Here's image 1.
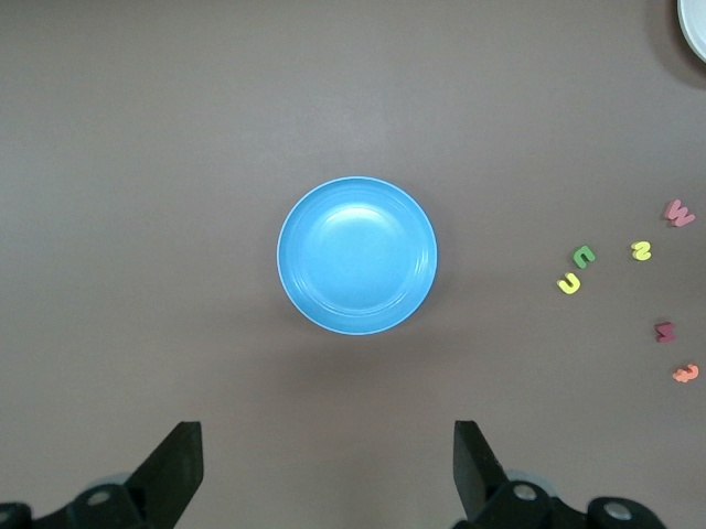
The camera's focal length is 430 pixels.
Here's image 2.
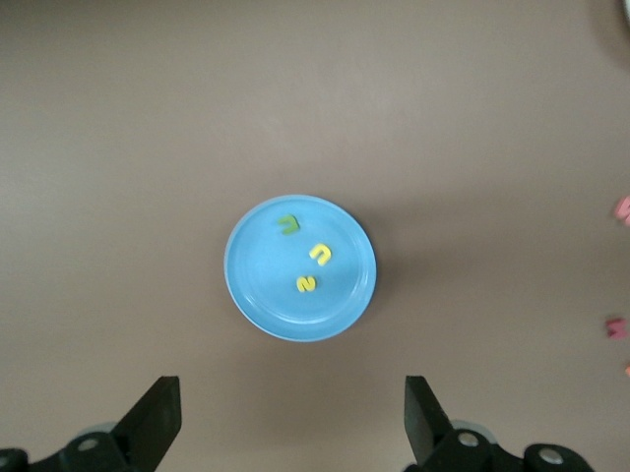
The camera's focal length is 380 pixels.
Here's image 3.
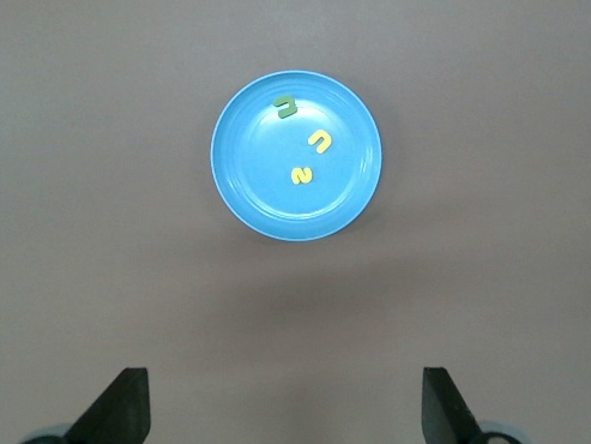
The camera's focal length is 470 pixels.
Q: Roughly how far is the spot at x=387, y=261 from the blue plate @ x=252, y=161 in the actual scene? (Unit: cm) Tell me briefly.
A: Roughly 20.9cm in a straight line.
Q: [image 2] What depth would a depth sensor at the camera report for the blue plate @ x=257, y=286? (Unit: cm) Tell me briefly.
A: Close to 52.0cm.
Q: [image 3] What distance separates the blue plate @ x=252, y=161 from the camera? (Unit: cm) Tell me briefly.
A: Around 55.5cm.
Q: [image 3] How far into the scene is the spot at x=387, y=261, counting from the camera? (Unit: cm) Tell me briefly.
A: I'd say 58.4cm.
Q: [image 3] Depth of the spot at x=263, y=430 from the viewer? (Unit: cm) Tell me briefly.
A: Roughly 64.5cm from the viewpoint.
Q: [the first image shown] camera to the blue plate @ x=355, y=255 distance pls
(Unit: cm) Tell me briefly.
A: Looks like 54.5cm.
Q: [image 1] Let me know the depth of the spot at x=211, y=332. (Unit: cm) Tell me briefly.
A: The depth is 56.6cm.
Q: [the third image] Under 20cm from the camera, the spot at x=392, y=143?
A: no
